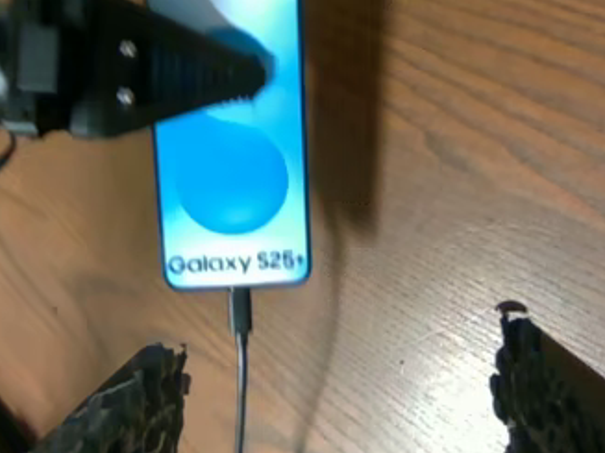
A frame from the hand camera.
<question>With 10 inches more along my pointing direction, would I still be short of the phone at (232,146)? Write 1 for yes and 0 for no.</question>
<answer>0</answer>
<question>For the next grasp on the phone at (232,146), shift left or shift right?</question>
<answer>left</answer>
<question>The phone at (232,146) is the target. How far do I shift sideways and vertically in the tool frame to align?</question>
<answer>1.7 inches to the left, 1.6 inches down</answer>
